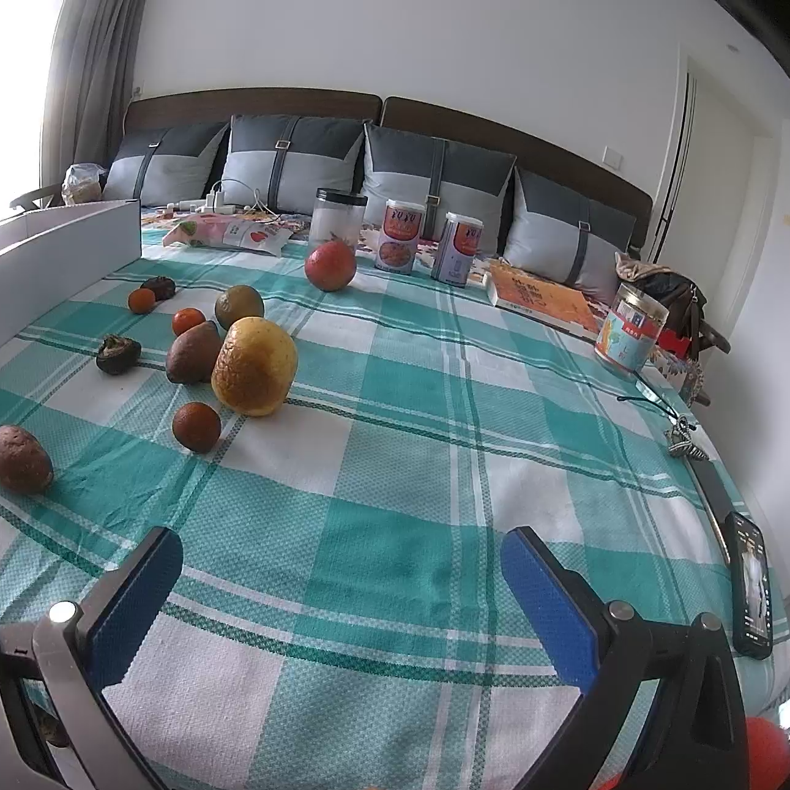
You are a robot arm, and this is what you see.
<question>Could you tell me whether the yellow fruit would fit into a gap 10 cm wide?
A: No
B: Yes</question>
<answer>B</answer>
<question>checking depth order, the book or the yellow fruit nearer the camera?
A: the yellow fruit
B: the book</question>
<answer>A</answer>
<question>please estimate depth for the printed jar
A: 84 cm
B: 41 cm</question>
<answer>B</answer>
